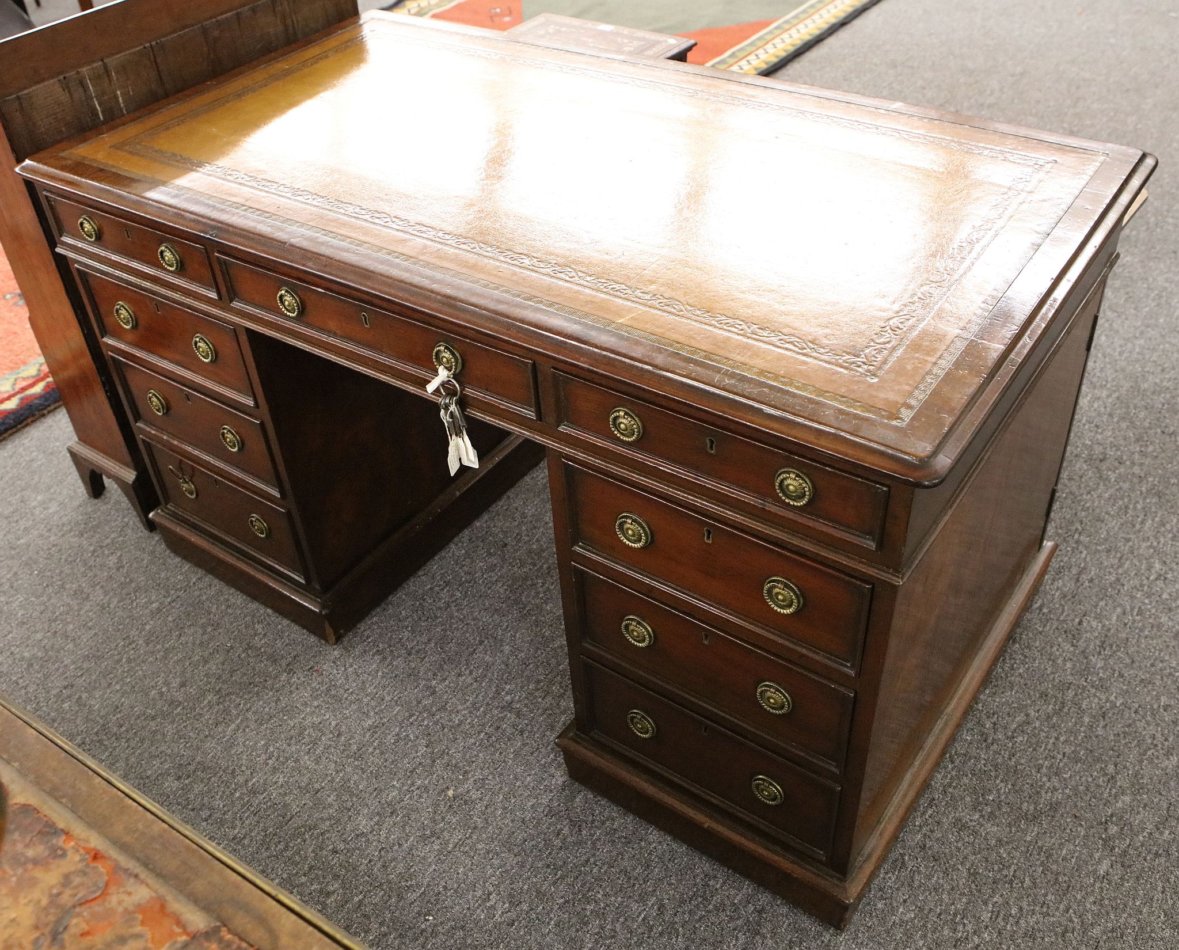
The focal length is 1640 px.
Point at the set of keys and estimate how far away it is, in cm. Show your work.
Pixel: (453, 422)
Opposite edges: (440, 367), (468, 467)
Size in pixels = √((468 − 440)² + (467 − 367)²) = 104 px
True size ≈ 15.0 cm
Depth = focal length × true size ÷ size in pixels = 1640 × 15.0 ÷ 104 = 236.5 cm
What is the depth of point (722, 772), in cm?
251.1
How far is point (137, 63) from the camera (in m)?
2.771
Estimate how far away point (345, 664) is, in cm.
300.3
